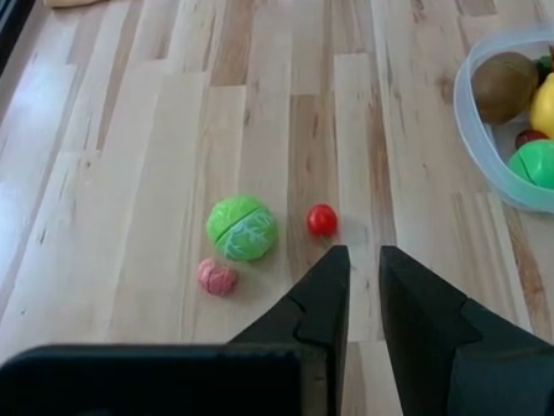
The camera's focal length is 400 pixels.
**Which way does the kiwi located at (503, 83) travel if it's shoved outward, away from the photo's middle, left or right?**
right

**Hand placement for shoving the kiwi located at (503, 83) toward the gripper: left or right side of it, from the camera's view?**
right

